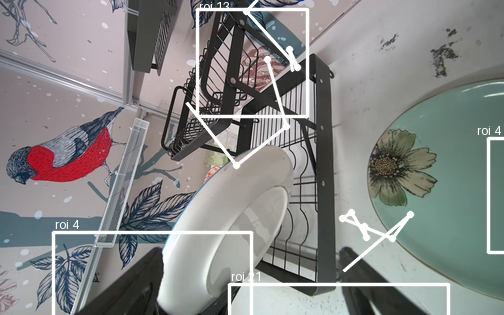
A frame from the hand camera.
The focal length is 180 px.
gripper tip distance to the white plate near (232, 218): 5.9cm.
